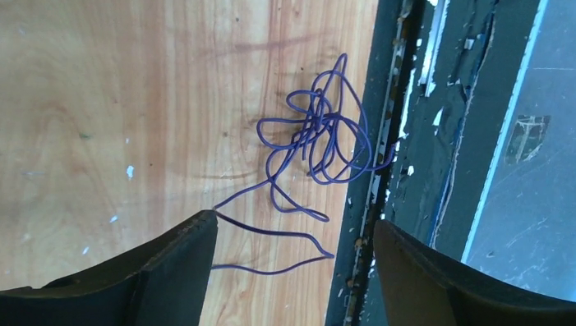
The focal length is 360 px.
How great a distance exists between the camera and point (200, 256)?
0.128 metres

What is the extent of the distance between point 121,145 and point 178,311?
0.096 m

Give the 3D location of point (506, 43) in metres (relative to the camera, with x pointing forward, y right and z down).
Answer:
(0.271, 0.168, -0.092)

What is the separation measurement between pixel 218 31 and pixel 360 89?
0.095 m

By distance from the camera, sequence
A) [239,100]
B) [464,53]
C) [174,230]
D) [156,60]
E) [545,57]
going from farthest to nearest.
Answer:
1. [545,57]
2. [464,53]
3. [239,100]
4. [156,60]
5. [174,230]

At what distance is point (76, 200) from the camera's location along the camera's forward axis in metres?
0.168

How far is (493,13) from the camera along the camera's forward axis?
254 millimetres

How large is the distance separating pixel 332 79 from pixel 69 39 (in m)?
0.133

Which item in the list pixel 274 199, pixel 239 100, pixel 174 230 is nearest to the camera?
pixel 174 230

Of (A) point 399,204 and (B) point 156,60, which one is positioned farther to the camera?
(A) point 399,204

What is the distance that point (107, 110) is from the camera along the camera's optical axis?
6.39 inches

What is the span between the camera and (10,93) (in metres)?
0.144

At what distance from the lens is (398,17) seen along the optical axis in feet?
0.742

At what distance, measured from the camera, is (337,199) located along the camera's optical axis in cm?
24.6

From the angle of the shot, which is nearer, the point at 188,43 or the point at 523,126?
the point at 188,43

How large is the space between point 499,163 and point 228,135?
0.854ft

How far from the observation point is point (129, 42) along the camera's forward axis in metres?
0.158

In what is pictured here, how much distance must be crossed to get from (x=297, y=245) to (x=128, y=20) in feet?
0.542

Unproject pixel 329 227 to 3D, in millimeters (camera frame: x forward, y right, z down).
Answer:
(251, 30, 46)

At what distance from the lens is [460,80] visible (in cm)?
26.2

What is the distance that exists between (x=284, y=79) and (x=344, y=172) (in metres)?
0.079

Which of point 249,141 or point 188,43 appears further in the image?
point 249,141

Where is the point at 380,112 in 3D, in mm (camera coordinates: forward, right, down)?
(242, 63, -34)
